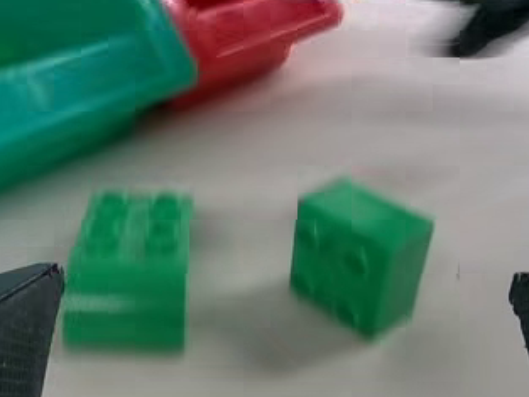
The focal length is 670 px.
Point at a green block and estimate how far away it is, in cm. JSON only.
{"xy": [362, 245], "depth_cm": 17.2}
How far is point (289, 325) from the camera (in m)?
0.186
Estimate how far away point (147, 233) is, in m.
0.180
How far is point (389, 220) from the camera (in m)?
0.176
